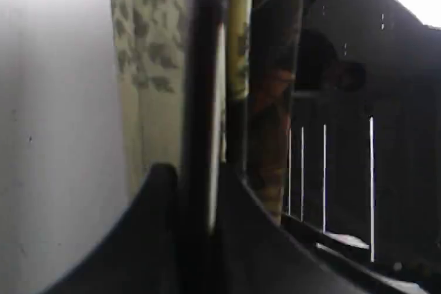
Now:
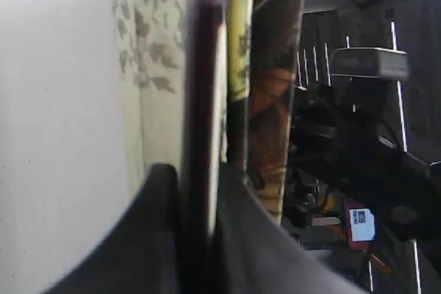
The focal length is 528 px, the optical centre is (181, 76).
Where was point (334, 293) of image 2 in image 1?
on the gripper
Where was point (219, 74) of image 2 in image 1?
moved
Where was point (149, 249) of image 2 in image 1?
on the gripper
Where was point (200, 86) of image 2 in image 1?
moved
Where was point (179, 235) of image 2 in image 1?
on the gripper
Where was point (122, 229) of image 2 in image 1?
on the gripper
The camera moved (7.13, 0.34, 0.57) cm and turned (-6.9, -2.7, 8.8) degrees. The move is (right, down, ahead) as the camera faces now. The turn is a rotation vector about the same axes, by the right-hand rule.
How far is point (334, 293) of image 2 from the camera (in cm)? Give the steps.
In image 1: it moves with the camera, so can't triangulate
Estimated depth ≈ 6.6 cm
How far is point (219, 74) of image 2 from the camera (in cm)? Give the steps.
In image 1: it moved, so can't triangulate
Estimated depth ≈ 8.5 cm
